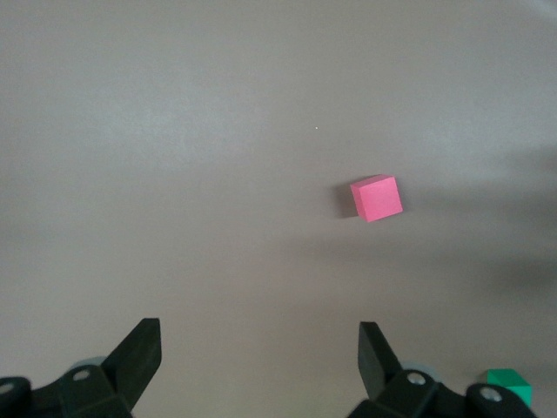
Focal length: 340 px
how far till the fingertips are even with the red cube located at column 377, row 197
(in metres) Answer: approx. 0.380 m
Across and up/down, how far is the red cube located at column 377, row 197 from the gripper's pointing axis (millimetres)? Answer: right 163 mm and up 54 mm
